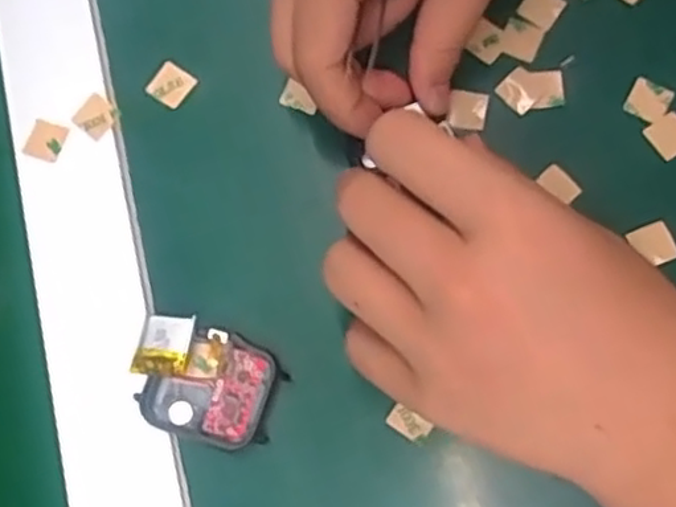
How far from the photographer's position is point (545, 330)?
227mm

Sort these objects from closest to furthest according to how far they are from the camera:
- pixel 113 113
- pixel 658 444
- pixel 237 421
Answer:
pixel 658 444, pixel 237 421, pixel 113 113

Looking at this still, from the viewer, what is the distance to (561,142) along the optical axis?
0.308 metres

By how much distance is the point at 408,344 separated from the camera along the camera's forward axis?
24.2cm

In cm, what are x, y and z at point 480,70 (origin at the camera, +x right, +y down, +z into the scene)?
(5.7, -7.2, 31.7)

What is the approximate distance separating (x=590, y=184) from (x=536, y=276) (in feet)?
0.307

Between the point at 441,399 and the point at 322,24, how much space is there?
12.5 cm

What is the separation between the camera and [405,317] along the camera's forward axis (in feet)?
0.789

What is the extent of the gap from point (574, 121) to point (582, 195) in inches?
1.18

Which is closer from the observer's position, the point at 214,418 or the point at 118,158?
the point at 214,418

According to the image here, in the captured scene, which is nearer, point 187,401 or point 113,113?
point 187,401

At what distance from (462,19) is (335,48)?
48mm

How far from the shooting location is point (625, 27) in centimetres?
31.5

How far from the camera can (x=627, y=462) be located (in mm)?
235

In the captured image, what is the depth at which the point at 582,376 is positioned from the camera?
22.8 cm

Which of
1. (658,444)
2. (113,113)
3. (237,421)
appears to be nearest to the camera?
(658,444)

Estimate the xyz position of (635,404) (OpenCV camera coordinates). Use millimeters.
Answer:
(85, 43, 227)

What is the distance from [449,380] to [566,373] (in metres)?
0.034

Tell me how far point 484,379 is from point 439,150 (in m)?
0.068

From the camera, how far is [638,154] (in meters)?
0.304

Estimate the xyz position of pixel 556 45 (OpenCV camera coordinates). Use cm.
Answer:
(8.7, -8.3, 31.8)

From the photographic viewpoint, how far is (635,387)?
226 mm

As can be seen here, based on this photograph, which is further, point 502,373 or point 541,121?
point 541,121
